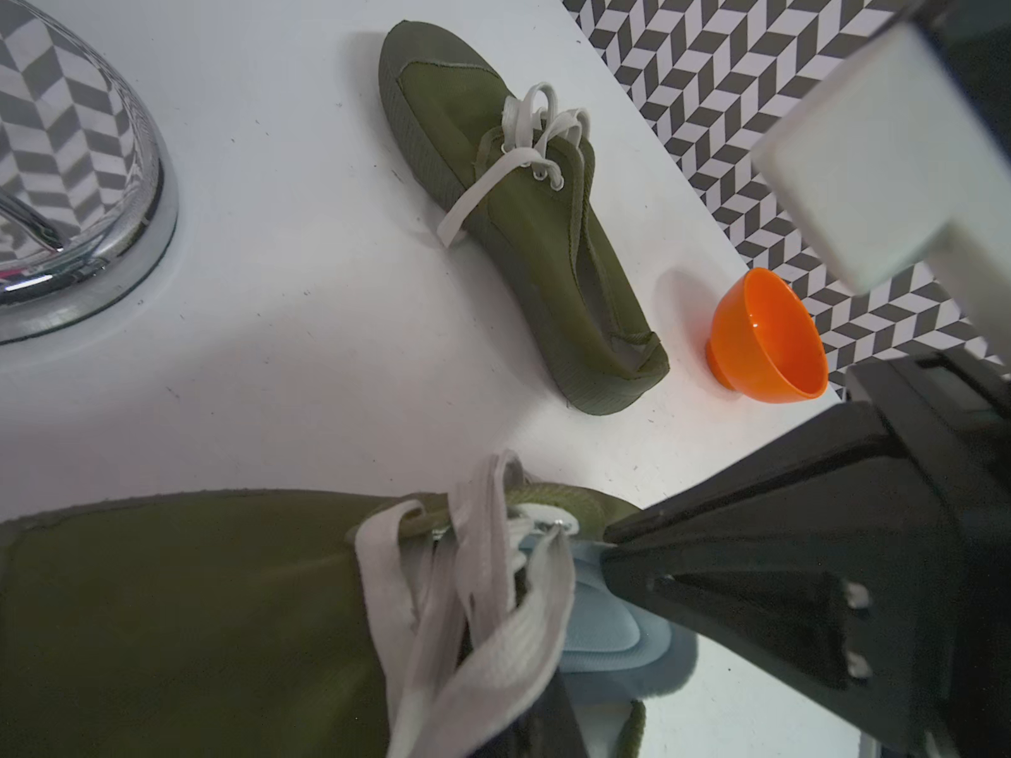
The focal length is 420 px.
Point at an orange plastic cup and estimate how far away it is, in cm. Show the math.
Position in the image: (743, 348)
Endpoints: (722, 383), (808, 314)
Size in pixels = sqrt((808 - 722)^2 + (383 - 314)^2) = 110 px
Actual size: about 9.3 cm
Depth = focal length * actual size / size in pixels = 420 * 9.3 / 110 = 35.5 cm
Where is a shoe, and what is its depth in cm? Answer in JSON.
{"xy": [498, 159], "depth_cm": 24.8}
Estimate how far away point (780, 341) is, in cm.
37.2
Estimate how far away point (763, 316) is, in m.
0.371
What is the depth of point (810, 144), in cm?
7.6
